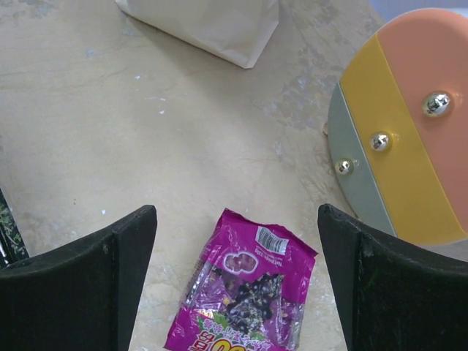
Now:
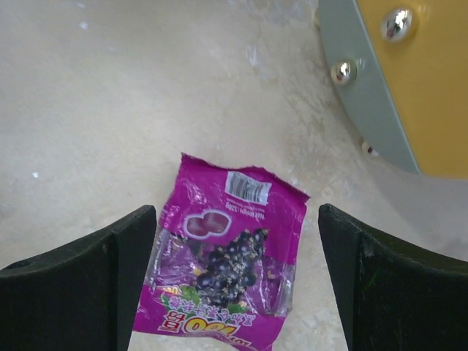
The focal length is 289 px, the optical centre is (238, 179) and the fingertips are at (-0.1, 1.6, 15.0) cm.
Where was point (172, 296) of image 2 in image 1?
[206, 318]
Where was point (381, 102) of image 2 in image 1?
[370, 190]
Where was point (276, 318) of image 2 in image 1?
[286, 350]
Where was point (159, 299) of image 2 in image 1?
[195, 320]
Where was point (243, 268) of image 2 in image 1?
[263, 303]
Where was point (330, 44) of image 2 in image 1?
[335, 147]
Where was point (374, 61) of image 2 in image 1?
[366, 162]
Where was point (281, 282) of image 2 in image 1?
[293, 319]
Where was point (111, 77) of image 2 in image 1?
[174, 148]
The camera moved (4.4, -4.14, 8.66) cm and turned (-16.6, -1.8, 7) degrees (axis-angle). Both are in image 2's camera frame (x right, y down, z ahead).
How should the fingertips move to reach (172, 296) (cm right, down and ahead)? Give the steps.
In image 1: (206, 318)
Lens distortion: small
Corrected for the turn = (206, 318) rotated by (16.6, 1.8, -7) degrees = (228, 227)
Parallax in y = 227 - 296 = -69 px
Pixels from centre = 227 - 179 = 48 px
Depth = (focal length * move down - pixels from centre * move ahead) / parallax = (289 * (-4.14) - 48 * 8.66) / (-69) = (-1196.46 - 415.68) / (-69) = -1612.14 / (-69) = 23.4 cm
Right of the camera = (x - centre x) * depth / focal length = (172 - 238) * 23.4 / 289 = -5.3 cm
Down from the camera = (y - centre y) * depth / focal length = (296 - 179) * 23.4 / 289 = 9.5 cm
Offset = (right, down, depth) - fingertips = (-5.3, 9.5, 23.4) - (-0.1, 1.6, 15.0) = (-5.2, 7.9, 8.4) cm
Between the fingers? no
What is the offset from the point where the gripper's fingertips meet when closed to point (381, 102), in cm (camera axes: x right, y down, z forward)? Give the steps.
In image 1: (370, 190)
Lens distortion: small
Corrected for the turn = (370, 190) rotated by (16.6, 1.8, -7) degrees = (382, 86)
Parallax in y = 86 - 102 = -16 px
Pixels from centre = 86 - 179 = -93 px
Depth = (focal length * move down - pixels from centre * move ahead) / parallax = (289 * (-4.14) - (-93) * 8.66) / (-16) = (-1196.46 - (-805.38)) / (-16) = -391.08 / (-16) = 24.4 cm
Right of the camera = (x - centre x) * depth / focal length = (381 - 238) * 24.4 / 289 = 12.1 cm
Down from the camera = (y - centre y) * depth / focal length = (102 - 179) * 24.4 / 289 = -6.5 cm
Offset = (right, down, depth) - fingertips = (12.1, -6.5, 24.4) - (-0.1, 1.6, 15.0) = (12.2, -8.1, 9.4) cm
Between the fingers? no
